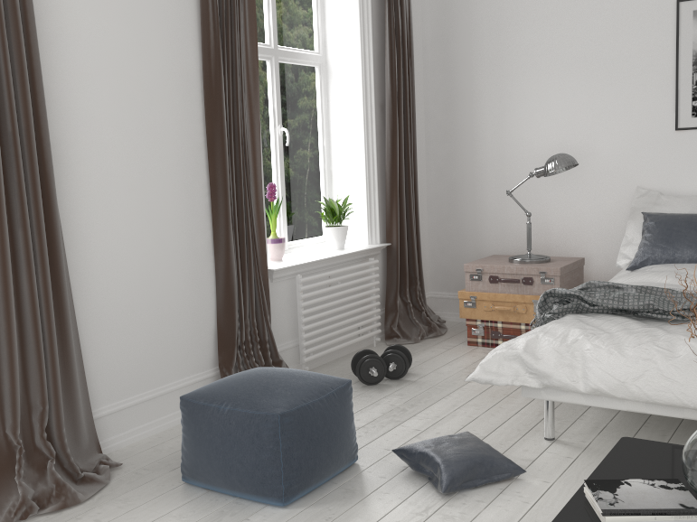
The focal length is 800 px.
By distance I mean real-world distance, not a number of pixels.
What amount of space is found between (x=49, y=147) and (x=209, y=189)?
108 centimetres

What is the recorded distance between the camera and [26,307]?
10.1 ft

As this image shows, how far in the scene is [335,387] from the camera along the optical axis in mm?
3223

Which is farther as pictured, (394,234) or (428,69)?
(428,69)

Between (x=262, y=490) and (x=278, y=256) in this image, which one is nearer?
(x=262, y=490)

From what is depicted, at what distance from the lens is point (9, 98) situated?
2980 mm

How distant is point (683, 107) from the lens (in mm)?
5110

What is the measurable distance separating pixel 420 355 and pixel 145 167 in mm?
2248

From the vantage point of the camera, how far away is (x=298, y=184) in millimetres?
5383

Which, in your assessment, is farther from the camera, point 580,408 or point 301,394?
point 580,408

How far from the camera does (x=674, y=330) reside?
334cm

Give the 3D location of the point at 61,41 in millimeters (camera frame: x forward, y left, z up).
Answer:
(3347, 1200, 918)

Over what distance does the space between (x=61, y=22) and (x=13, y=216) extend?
2.89 ft

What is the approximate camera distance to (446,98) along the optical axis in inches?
236

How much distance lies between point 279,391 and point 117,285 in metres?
1.04

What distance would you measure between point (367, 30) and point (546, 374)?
2956mm

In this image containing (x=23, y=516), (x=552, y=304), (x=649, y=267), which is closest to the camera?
(x=23, y=516)

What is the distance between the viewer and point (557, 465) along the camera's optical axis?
3269mm

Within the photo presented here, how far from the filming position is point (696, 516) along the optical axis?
204 cm

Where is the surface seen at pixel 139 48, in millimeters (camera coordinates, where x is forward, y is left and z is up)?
(3704, 967, 986)

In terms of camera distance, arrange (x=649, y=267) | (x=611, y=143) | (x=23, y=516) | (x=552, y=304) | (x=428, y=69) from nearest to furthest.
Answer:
1. (x=23, y=516)
2. (x=552, y=304)
3. (x=649, y=267)
4. (x=611, y=143)
5. (x=428, y=69)

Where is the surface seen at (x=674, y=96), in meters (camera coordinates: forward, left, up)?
(5.14, -2.08, 1.05)

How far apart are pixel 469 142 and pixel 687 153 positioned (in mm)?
1508
